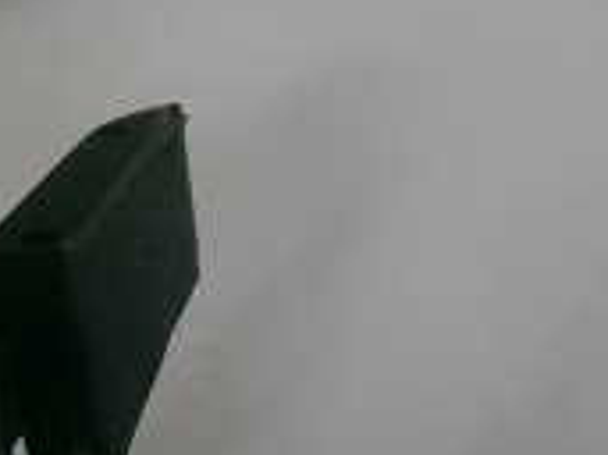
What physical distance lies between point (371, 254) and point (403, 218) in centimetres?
1.2

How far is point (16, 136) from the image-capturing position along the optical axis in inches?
6.65

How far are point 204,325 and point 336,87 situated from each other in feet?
0.21

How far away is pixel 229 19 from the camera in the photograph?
0.19 m

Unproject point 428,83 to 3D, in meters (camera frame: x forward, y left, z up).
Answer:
(0.191, -0.032, 0.036)

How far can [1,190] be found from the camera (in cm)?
16.5

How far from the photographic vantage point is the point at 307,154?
180mm

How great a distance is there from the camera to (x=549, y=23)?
0.20 m

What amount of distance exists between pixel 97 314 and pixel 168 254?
2.2 cm

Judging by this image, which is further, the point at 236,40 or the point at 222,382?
the point at 236,40

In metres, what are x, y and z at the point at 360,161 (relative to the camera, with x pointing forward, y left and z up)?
(0.181, -0.014, 0.016)

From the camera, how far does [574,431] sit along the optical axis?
0.558ft

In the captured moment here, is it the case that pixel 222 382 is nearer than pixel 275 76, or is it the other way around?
pixel 222 382

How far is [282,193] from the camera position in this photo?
17.6cm

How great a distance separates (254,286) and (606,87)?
11.0 centimetres

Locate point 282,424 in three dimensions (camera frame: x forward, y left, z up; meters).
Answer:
(0.160, 0.004, -0.040)

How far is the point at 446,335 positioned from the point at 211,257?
54mm

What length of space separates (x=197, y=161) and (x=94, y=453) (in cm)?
9.9

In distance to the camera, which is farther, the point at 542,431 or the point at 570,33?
the point at 570,33

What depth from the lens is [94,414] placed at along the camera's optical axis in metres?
0.08

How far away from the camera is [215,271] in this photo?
0.17 meters
